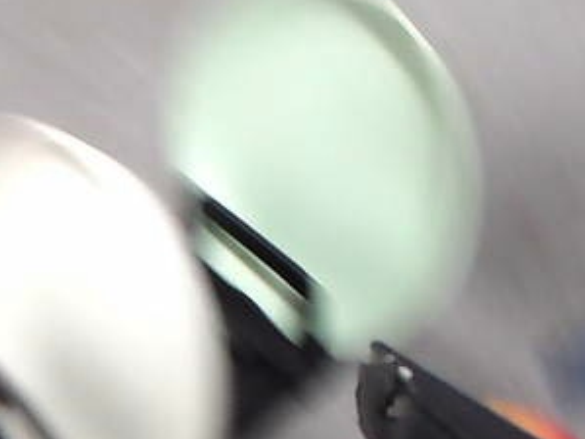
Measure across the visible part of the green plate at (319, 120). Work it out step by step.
Real span ~ 14.0 cm
Opposite edges: (244, 221), (439, 57)
Apparent span = sqrt((439 - 244)**2 + (221 - 57)**2) = 255 px
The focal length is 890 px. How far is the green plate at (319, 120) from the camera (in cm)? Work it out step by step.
Depth = focal length * real span / apparent span = 890 * 14.0 / 255 = 48.9 cm
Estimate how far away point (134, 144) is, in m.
0.655
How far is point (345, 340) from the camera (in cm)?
51.0
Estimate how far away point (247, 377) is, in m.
0.480
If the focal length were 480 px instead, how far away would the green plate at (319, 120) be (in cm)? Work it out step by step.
Depth = focal length * real span / apparent span = 480 * 14.0 / 255 = 26.4 cm
